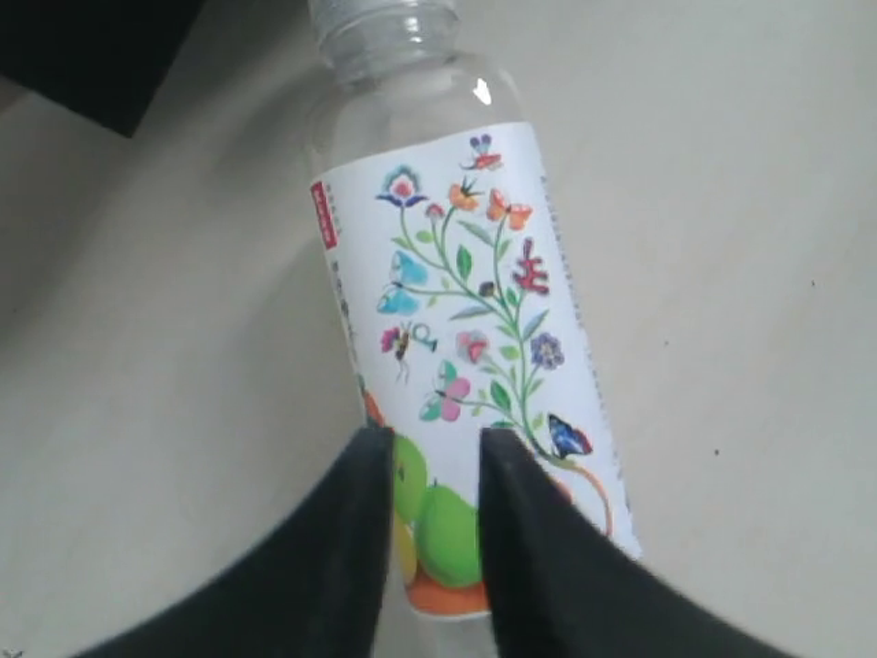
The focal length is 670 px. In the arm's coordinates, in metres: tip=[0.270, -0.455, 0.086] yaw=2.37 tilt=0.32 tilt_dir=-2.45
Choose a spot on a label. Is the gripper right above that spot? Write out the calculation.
Label: pixel (467, 336)
Going straight down, the gripper lands at: (437, 427)
Gap right in the image: about 0.007 m
Gap up in the image: about 0.021 m
Image right, in the arm's axes = (cos(yaw), sin(yaw)) = (cos(2.37), sin(2.37)) = (-0.717, 0.697)
Image up, in the arm's axes = (-sin(yaw), cos(yaw)) = (-0.697, -0.717)
Move = gap right * image right + gap up * image up = 0.007 * (-0.717, 0.697) + 0.021 * (-0.697, -0.717) = (-0.020, -0.010) m
New position = tip + move = (0.270, -0.455) + (-0.020, -0.010) = (0.250, -0.465) m
Distance to move = sqrt((-0.020)^2 + (-0.010)^2) = 0.022 m
Lined up (within 0.02 m)? 0.022 >= 0.02, so no
